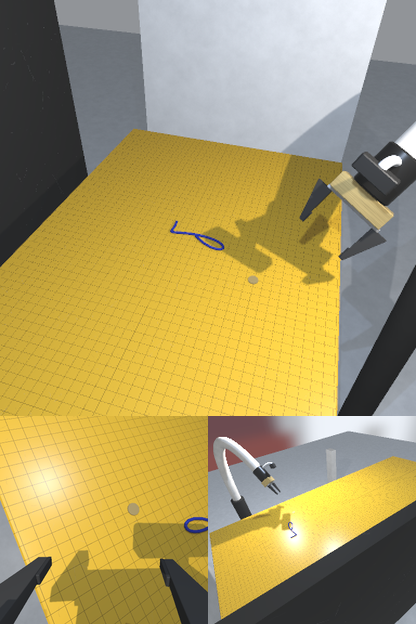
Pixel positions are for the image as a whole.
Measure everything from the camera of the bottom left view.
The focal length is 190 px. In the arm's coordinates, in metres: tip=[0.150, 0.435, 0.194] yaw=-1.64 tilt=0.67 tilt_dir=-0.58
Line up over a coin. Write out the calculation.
Coin: pixel (133, 508)
Going straight down, the gripper lands at: (80, 559)
Offset right in the picture ≈ 0.070 m
Offset up in the picture ≈ 0.071 m
Picture right, in the arm's axes = (cos(yaw), sin(yaw)) = (cos(-1.64), sin(-1.64)) = (-0.069, -0.998)
Picture up, in the arm's axes = (-sin(yaw), cos(yaw)) = (0.998, -0.069)
Move = offset right × picture right + offset up × picture up = 0.070 × (-0.069, -0.998) + 0.071 × (0.998, -0.069) = (0.066, -0.075) m
New position = tip + move = (0.150, 0.435) + (0.066, -0.075) = (0.216, 0.360) m
Length of the move = √(0.066² + (-0.075)²) = 0.100 m
Lined up already (within 0.02 m)? 0.100 ≥ 0.02, so no
